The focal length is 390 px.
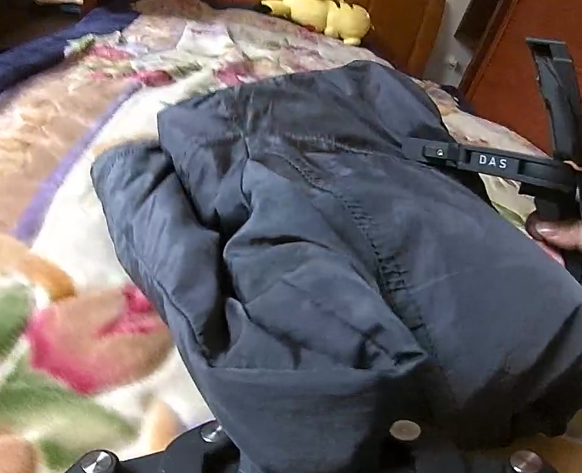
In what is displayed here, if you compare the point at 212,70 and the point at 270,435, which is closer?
the point at 270,435

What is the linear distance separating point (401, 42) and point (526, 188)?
187.7cm

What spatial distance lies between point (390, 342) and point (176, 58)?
77.8 cm

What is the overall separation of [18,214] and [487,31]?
1.969m

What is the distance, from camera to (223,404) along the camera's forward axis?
78 millimetres

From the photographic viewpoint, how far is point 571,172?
8.18 inches

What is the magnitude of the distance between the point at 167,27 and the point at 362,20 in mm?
908

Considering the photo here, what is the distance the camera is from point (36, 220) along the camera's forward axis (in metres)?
0.227

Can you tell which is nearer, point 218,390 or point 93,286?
point 218,390

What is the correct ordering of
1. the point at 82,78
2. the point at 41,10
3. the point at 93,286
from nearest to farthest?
the point at 93,286 → the point at 82,78 → the point at 41,10

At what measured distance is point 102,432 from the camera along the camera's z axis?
0.133 m

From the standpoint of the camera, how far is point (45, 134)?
32.2cm

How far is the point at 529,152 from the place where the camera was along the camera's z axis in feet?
3.169

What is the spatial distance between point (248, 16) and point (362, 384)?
5.070 ft

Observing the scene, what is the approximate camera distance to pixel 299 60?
1.113 meters

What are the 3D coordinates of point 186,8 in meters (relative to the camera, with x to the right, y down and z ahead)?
(-0.390, -0.841, 1.254)

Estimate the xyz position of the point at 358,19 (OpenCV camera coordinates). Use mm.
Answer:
(277, -938, 1515)

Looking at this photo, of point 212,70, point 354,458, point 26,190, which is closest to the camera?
point 354,458

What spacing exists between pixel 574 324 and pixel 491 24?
193.3 centimetres

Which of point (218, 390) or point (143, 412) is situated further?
point (143, 412)

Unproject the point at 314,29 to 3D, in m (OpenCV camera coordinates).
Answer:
(0.089, -0.865, 1.502)

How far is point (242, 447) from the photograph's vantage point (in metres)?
0.073

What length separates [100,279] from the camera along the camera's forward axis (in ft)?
0.683
